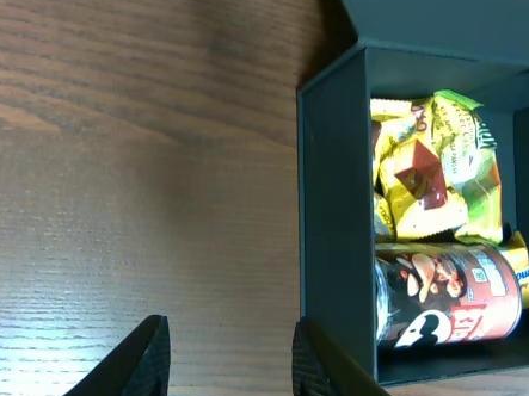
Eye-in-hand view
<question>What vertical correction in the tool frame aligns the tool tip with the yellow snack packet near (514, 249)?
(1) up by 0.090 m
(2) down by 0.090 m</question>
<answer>2</answer>
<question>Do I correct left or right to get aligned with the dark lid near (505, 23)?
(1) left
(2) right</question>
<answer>2</answer>
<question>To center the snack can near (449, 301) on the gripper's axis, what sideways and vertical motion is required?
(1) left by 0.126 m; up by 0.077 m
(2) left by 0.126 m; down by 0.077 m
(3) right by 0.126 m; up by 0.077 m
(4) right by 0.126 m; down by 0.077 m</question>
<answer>4</answer>
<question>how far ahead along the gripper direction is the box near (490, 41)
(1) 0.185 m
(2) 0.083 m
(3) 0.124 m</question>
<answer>1</answer>
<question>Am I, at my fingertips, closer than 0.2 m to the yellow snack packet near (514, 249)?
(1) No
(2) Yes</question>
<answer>1</answer>
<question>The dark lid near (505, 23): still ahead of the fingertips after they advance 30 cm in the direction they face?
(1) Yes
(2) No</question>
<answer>2</answer>
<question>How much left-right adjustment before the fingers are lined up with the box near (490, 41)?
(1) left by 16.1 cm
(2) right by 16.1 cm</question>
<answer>2</answer>
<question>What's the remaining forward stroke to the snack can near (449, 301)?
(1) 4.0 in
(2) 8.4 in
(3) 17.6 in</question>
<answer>1</answer>
